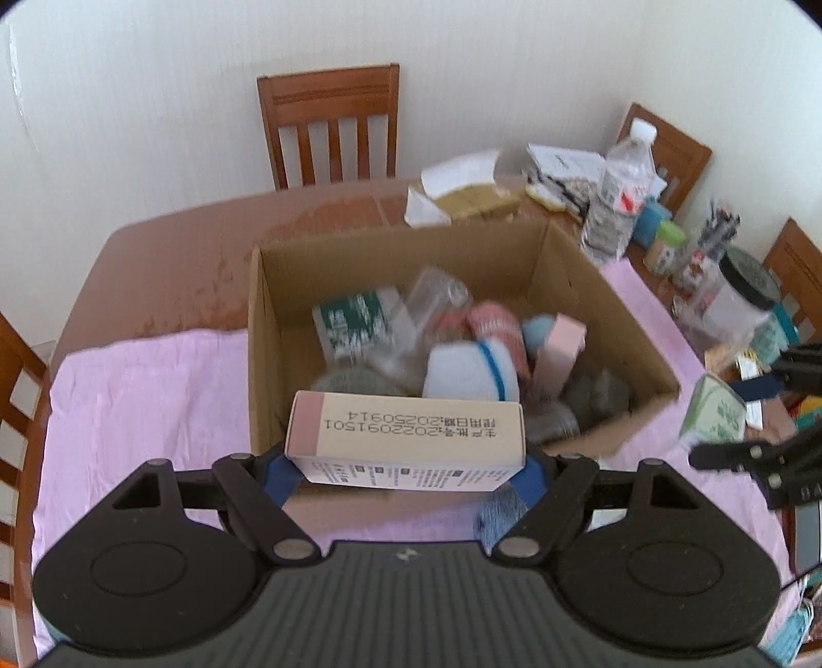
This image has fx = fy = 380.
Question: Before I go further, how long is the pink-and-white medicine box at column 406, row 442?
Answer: 7.6 centimeters.

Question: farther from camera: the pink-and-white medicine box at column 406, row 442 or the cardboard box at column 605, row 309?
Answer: The cardboard box.

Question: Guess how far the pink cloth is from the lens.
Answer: 31.9 centimeters.

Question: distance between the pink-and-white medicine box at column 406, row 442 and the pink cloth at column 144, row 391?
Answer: 33.3 centimeters.

